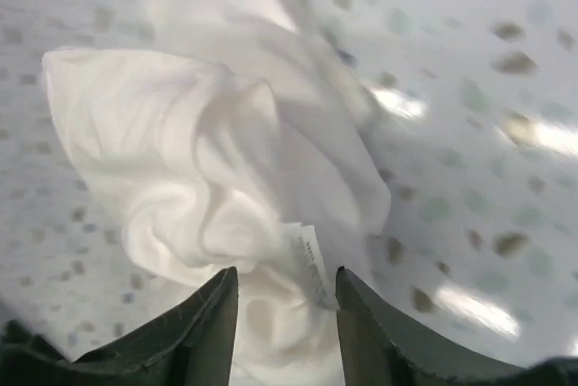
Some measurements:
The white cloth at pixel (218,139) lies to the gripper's left.
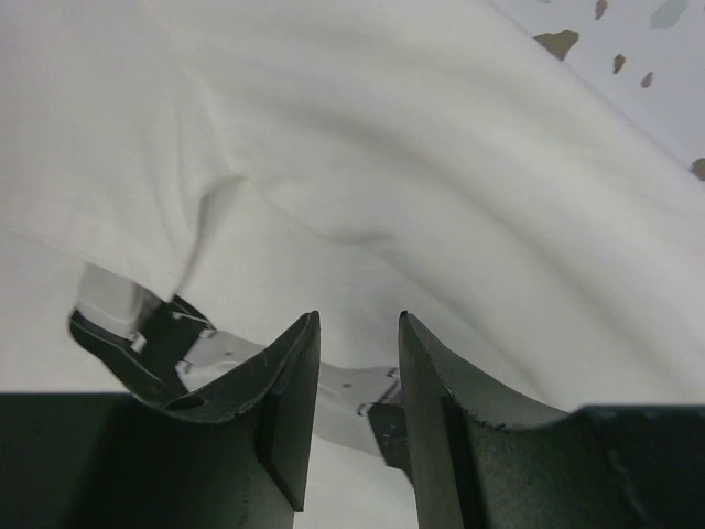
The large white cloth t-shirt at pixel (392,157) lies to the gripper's right.
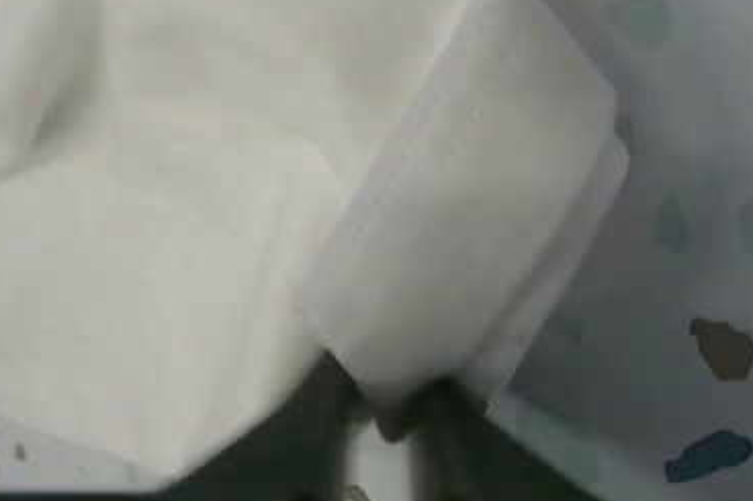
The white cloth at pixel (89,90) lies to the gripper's left.
